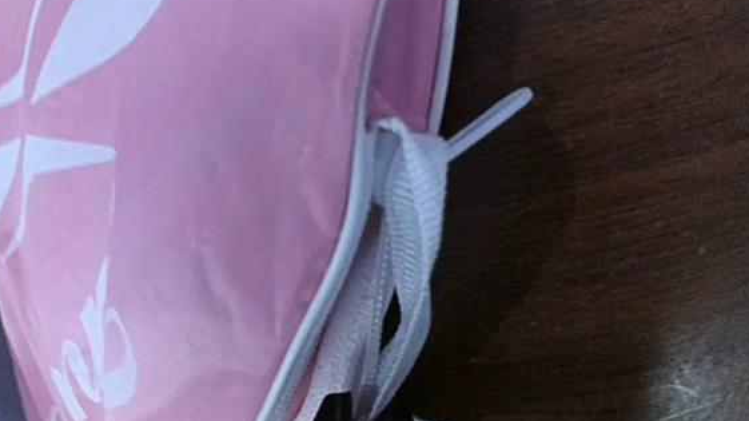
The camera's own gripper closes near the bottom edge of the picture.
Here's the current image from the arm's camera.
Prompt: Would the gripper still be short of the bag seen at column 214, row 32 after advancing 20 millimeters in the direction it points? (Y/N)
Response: Y

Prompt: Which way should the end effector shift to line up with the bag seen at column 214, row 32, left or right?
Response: Left, no doubt.

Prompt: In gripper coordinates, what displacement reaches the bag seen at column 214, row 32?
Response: It's 36 millimeters to the left, 76 millimeters up and 43 millimeters forward.

